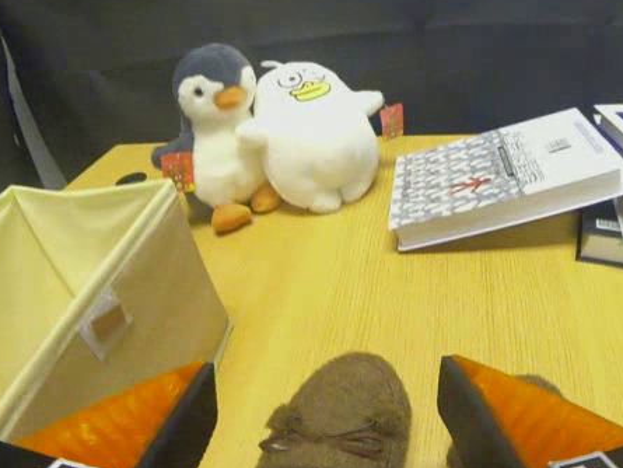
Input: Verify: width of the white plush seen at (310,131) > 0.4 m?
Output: No.
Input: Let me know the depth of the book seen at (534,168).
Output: 0.431 m.
